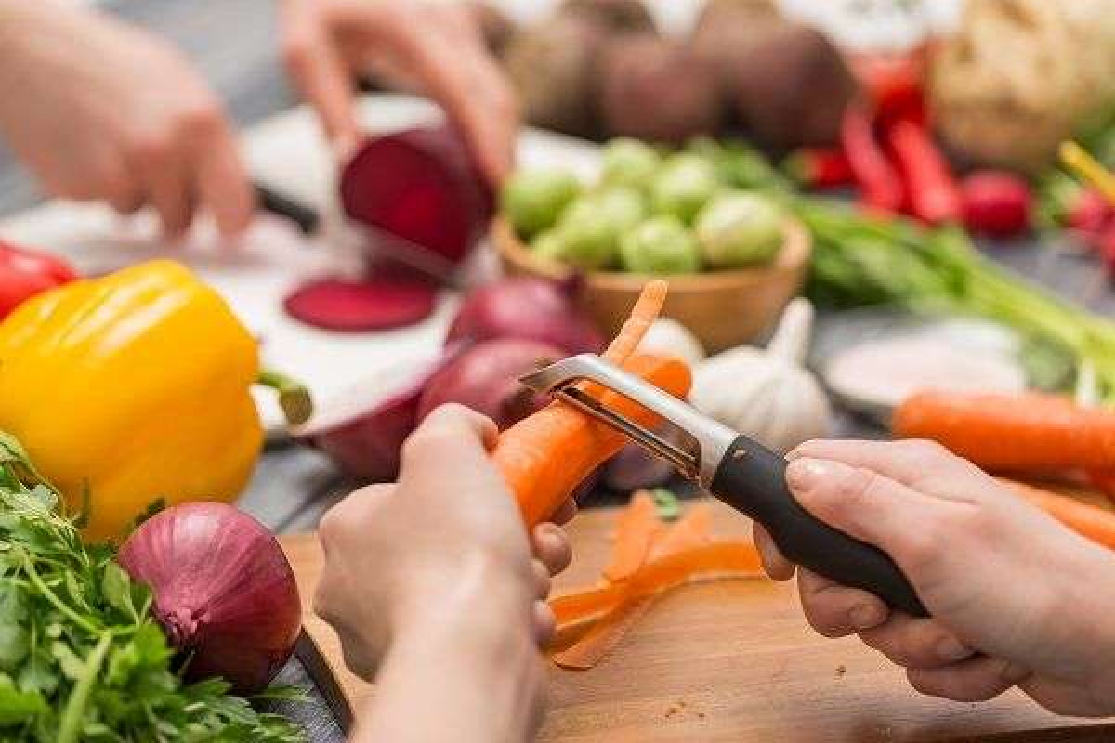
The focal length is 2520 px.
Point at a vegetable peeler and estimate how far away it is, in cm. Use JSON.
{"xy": [733, 476], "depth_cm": 96.5}
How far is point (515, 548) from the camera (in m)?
0.907
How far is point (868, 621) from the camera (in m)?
0.981
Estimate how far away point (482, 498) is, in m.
0.916
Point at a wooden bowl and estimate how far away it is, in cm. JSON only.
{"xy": [688, 294], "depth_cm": 133.4}
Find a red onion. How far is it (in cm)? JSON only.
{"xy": [218, 591], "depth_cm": 99.2}
